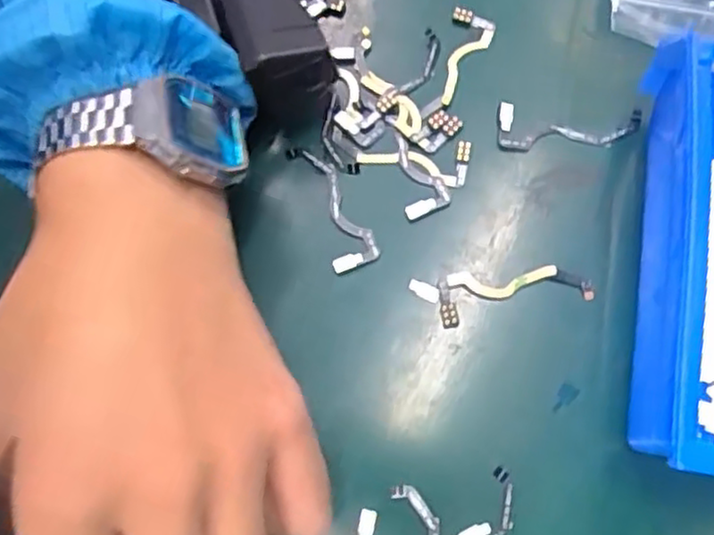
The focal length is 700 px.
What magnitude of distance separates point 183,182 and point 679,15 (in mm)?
175

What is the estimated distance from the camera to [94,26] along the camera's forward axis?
205 millimetres

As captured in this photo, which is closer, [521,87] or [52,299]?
[52,299]

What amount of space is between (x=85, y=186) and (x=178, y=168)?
26mm

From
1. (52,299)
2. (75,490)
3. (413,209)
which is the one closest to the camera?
(75,490)

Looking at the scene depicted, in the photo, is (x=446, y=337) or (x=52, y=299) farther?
(x=446, y=337)

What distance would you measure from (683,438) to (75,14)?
22.1cm

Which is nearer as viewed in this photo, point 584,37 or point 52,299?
point 52,299

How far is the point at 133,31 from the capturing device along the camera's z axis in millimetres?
211

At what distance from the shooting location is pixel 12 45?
0.202 metres

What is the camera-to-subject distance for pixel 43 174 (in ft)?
0.678

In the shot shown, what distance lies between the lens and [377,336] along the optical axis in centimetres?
24.6

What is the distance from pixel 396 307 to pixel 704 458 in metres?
0.109

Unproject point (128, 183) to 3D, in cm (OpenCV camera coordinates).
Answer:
(-6.6, -2.4, 20.3)

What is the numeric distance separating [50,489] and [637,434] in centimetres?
17.3

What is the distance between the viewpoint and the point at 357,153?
26.6 cm

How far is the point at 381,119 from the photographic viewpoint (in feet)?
0.880

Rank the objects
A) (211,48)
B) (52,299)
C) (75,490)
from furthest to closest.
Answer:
(211,48), (52,299), (75,490)

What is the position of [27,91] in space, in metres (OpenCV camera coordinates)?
(-0.099, -0.053, 0.212)

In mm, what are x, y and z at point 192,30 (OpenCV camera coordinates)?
(-52, -74, 220)

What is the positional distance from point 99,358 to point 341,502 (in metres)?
0.097

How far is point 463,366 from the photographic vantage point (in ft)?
0.797

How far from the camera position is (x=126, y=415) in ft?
0.578
